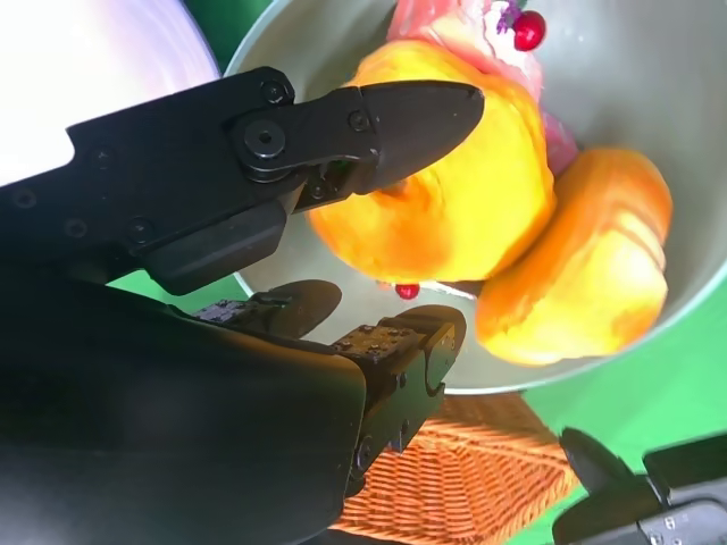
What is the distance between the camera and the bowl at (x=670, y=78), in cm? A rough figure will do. Close to 17 centimeters.
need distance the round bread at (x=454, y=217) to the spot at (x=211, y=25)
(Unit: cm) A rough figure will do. Straight line: 15 centimeters.
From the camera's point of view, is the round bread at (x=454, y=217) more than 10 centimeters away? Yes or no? Yes
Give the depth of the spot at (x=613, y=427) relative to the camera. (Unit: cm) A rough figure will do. Depth: 39 centimeters.
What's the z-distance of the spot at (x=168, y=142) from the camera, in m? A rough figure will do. 0.07 meters.
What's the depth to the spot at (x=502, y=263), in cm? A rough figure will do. I'd estimate 19 centimeters.
